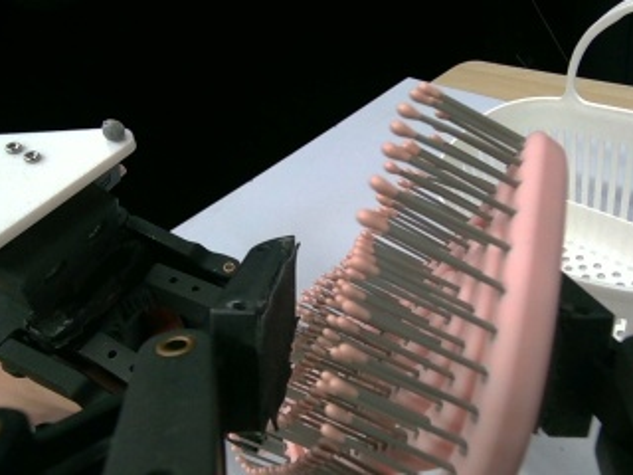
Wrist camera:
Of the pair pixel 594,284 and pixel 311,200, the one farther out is pixel 311,200.
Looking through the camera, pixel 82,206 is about 14.8 centimeters away.
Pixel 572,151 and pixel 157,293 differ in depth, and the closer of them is pixel 157,293.
